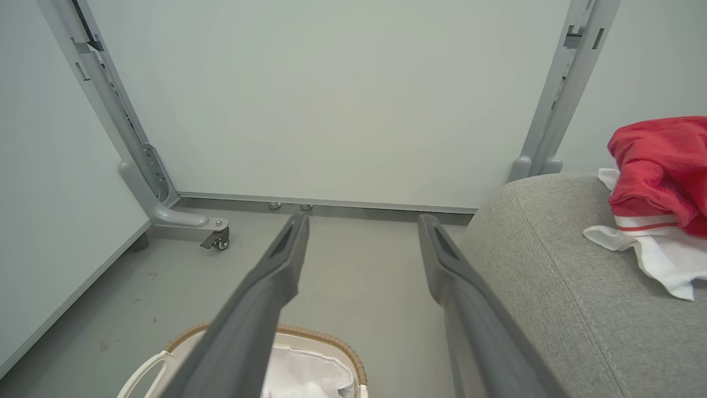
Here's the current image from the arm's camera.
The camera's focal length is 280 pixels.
- Is it the seat located at (556, 267) or the basket located at (328, 340) that's closer to the camera?
= seat
- please estimate depth for the surface at (461, 204)
[inches] Leave out the unit.
= 28.7
- At what distance from the camera does the surface at (72, 237) appear? [inches] Leave out the unit.
= 20.8
- From this vantage point, how far off is the surface at (54, 221)? [inches] Leave out the unit.
= 19.5
